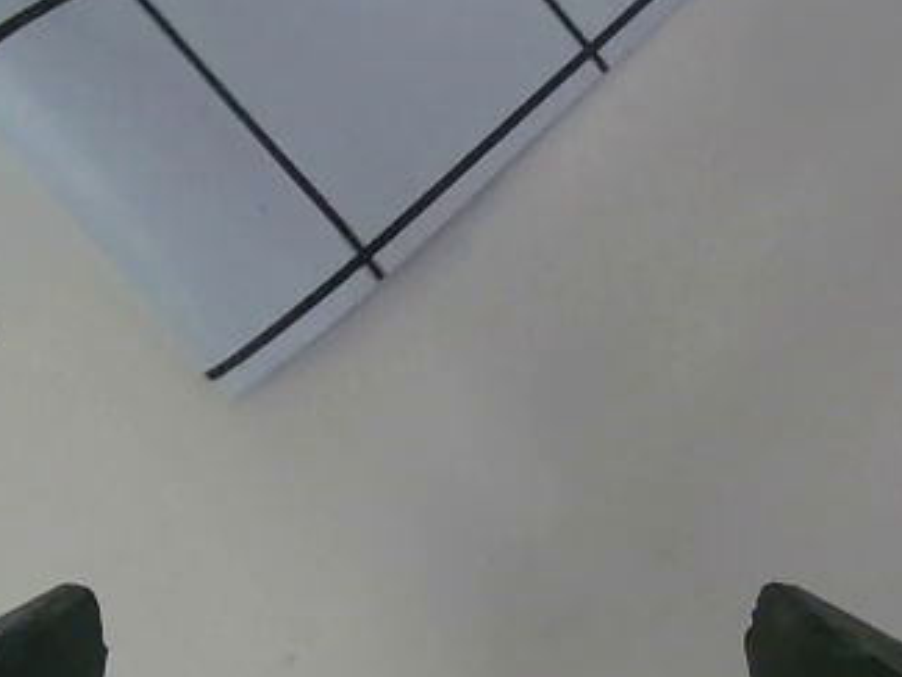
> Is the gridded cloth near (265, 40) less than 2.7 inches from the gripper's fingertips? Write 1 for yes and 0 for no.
0
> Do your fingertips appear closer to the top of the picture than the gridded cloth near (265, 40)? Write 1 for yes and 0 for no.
0
